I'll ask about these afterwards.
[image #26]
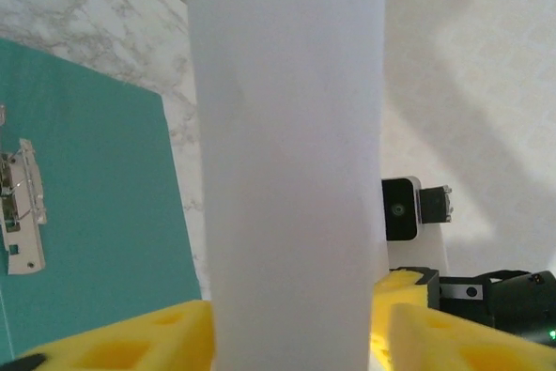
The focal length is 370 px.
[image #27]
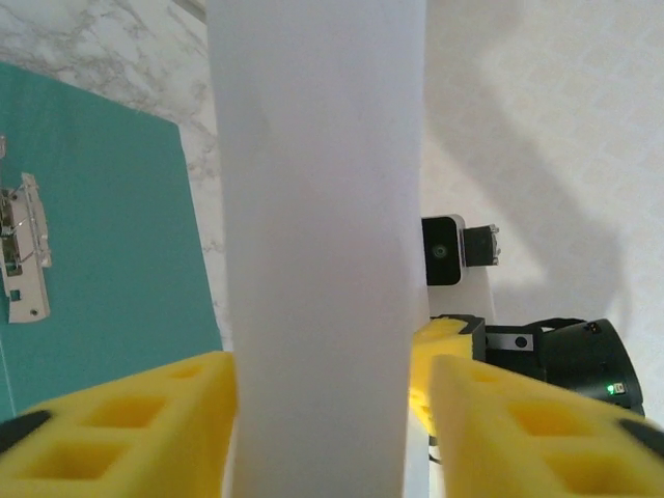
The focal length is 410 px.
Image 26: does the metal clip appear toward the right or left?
left
